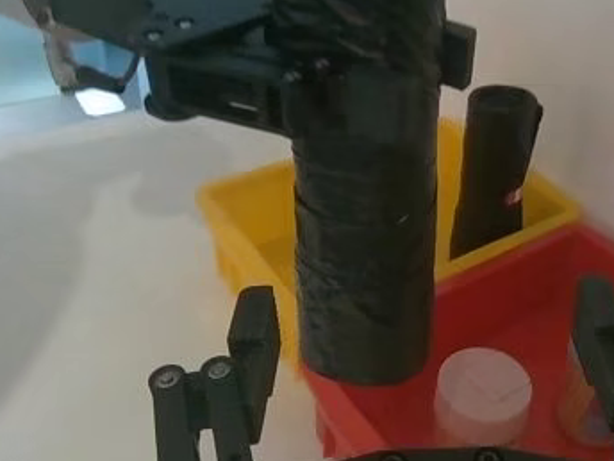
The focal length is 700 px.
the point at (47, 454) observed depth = 18 inches
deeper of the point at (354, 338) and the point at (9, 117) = the point at (9, 117)
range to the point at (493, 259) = 18 inches
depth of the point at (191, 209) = 24 inches
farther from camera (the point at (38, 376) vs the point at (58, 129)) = the point at (58, 129)
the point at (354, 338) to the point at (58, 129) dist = 22 inches
